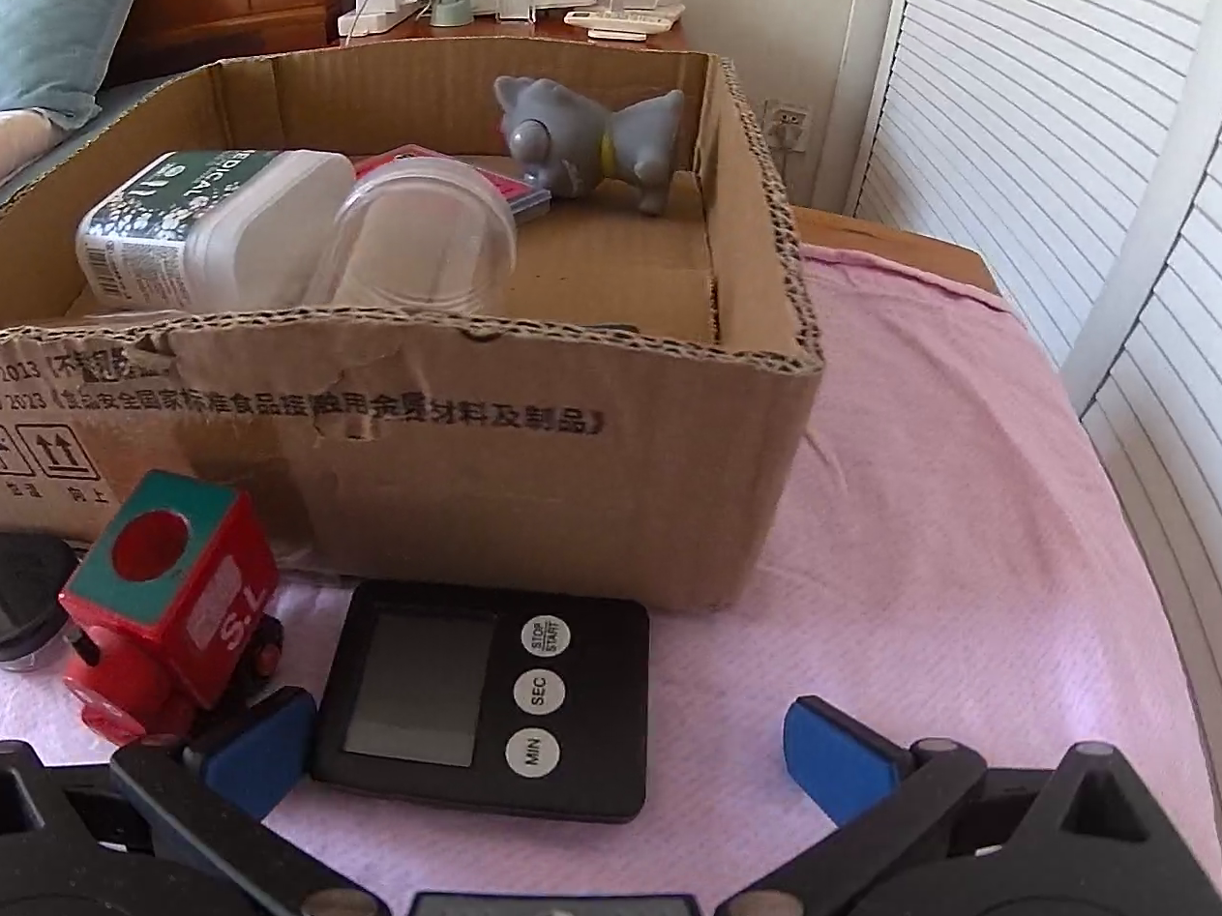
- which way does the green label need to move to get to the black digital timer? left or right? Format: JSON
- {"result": "right"}
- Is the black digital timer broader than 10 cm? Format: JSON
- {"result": false}
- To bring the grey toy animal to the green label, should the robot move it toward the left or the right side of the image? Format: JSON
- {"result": "left"}
